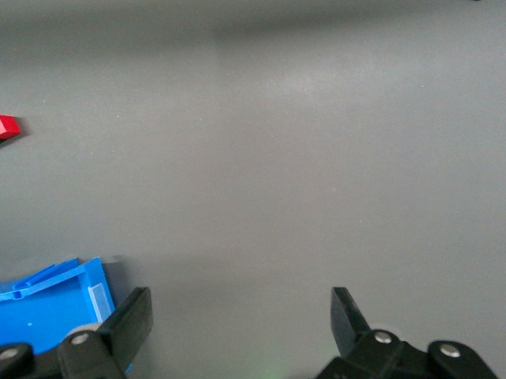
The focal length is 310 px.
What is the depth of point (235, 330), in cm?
65.7
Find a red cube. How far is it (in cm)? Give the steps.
Position in the image: (9, 125)
Opposite edges: (10, 116), (10, 138)
Size in the image = 138 - 116 = 22 px
Real size ~ 4.3 cm
Distance = focal length * real size / size in the image = 310 * 4.3 / 22 = 60.6 cm
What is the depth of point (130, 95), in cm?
59.1
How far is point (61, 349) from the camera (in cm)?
10.1
